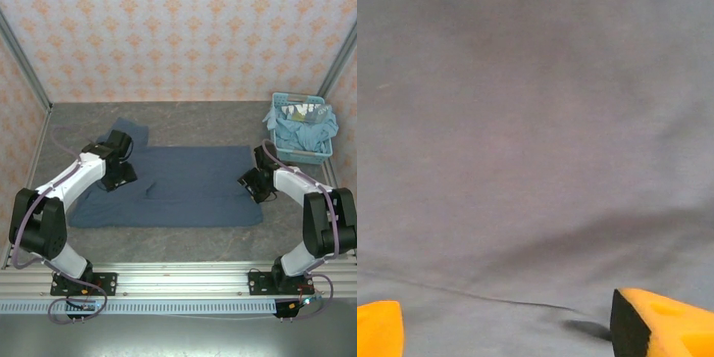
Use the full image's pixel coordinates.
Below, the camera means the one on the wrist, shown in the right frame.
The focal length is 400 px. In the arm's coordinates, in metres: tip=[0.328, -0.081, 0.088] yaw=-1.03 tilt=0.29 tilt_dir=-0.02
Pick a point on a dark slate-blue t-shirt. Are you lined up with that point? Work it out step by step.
Dark slate-blue t-shirt: pixel (506, 120)
Going straight down, the gripper lands at: (478, 207)
Offset right in the image ≈ 0.011 m
Offset up in the image ≈ 0.036 m
Image right, in the arm's axes = (cos(yaw), sin(yaw)) = (cos(-1.03), sin(-1.03)) = (0.515, -0.857)
Image up, in the arm's axes = (-sin(yaw), cos(yaw)) = (0.857, 0.515)
Move = offset right × image right + offset up × image up = 0.011 × (0.515, -0.857) + 0.036 × (0.857, 0.515) = (0.037, 0.009) m
New position = tip + move = (0.328, -0.081) + (0.037, 0.009) = (0.365, -0.072) m
Length of the move = √(0.037² + 0.009²) = 0.038 m
Lined up (within 0.02 m)? 0.038 ≥ 0.02, so no
